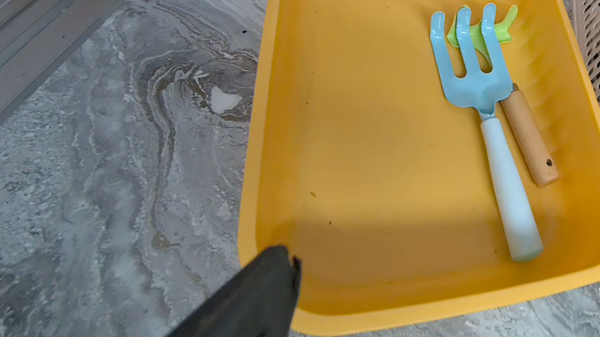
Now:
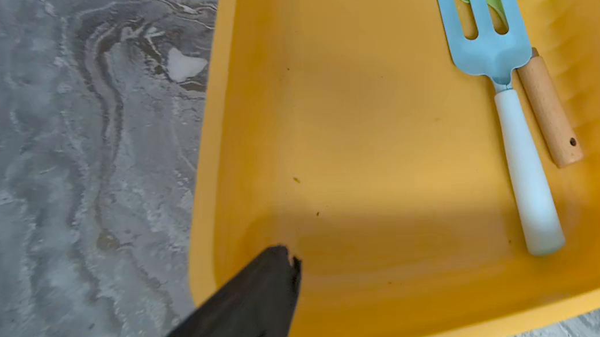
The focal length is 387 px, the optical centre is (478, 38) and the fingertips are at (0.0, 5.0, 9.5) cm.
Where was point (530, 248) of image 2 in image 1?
[512, 253]
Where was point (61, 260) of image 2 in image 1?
[123, 256]
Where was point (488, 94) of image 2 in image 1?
[475, 123]
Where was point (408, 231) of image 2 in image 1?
[406, 239]
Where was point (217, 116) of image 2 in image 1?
[259, 139]
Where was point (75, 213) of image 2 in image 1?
[135, 218]
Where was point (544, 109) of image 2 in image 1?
[524, 135]
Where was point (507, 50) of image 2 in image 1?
[491, 85]
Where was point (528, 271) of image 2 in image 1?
[510, 274]
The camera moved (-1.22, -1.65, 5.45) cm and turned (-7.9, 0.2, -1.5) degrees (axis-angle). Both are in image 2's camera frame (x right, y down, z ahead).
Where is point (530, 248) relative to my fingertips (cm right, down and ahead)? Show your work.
In image 1: (512, 253)
Lens distortion: small
Corrected for the turn = (512, 253) rotated by (7.9, -0.2, 1.5) degrees = (504, 188)
Parallax in y = 188 − 248 = -60 px
Pixels from centre = 188 − 38 = 150 px
Depth = (focal length × move down − pixels from centre × move ahead) / parallax = (387 × (-1.65) − 150 × 5.45) / (-60) = (-638.55 − 817.5) / (-60) = -1456.05 / (-60) = 24.3 cm
Right of the camera ≈ 3.3 cm
Down from the camera ≈ 12.4 cm
From the fingertips = (right, down, depth) − fingertips = (3.3, 12.4, 24.3) − (0.0, 5.0, 9.5) = (3.3, 7.4, 14.8) cm
Is that point where the fingertips would close? no
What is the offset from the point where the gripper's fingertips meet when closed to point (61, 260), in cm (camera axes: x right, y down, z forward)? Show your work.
In image 1: (123, 256)
Lens distortion: small
Corrected for the turn = (123, 256) rotated by (7.9, -0.2, 1.5) degrees = (138, 182)
Parallax in y = 182 − 260 = -78 px
Pixels from centre = 182 − 38 = 144 px
Depth = (focal length × move down − pixels from centre × move ahead) / parallax = (387 × (-1.65) − 144 × 5.45) / (-78) = (-638.55 − 784.8) / (-78) = -1423.35 / (-78) = 18.2 cm
Right of the camera ≈ -19.8 cm
Down from the camera ≈ 9.8 cm
From the fingertips = (right, down, depth) − fingertips = (-19.8, 9.8, 18.2) − (0.0, 5.0, 9.5) = (-19.8, 4.8, 8.7) cm
Is that point where the fingertips would close? no
